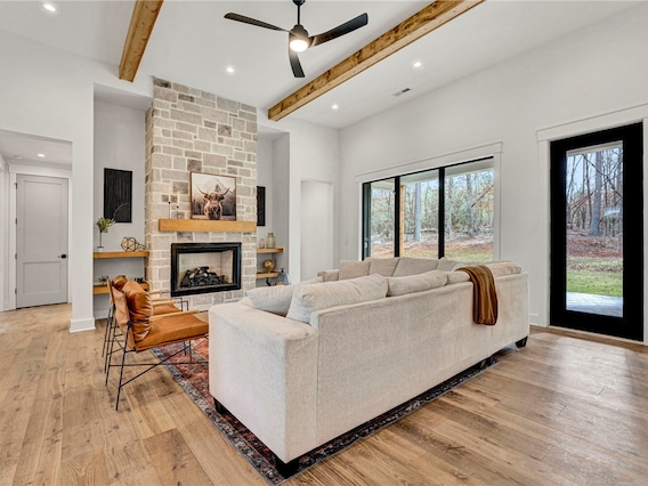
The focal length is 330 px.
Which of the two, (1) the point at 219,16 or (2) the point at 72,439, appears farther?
(1) the point at 219,16

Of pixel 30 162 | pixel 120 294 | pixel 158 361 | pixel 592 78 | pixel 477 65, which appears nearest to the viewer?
pixel 120 294

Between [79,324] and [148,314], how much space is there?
264 cm

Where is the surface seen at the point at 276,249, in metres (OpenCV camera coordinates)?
(-0.91, 0.12, 6.27)

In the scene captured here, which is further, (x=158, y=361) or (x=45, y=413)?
(x=158, y=361)

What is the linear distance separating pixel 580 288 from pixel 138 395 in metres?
4.74

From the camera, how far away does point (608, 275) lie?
371cm

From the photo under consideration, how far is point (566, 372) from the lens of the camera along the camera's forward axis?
2.73 m

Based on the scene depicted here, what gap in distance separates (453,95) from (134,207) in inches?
207

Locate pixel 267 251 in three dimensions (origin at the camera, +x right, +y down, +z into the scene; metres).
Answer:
(-1.06, 0.16, 6.14)

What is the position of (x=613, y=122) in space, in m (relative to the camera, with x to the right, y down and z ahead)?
(3.19, -1.33, 3.57)

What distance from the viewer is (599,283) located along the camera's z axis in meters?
3.77

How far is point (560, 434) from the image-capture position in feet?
6.12

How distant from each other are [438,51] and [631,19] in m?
1.94

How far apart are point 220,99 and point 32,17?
2369mm

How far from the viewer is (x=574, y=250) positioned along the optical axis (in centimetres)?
397

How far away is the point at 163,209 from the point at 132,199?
0.67 meters

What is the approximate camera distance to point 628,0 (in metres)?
3.32

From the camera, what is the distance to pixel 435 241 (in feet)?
18.0

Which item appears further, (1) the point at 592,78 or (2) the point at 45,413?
(1) the point at 592,78

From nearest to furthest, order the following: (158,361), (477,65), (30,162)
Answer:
(158,361) < (477,65) < (30,162)

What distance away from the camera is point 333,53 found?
4.17 m

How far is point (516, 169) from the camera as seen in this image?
14.4 feet
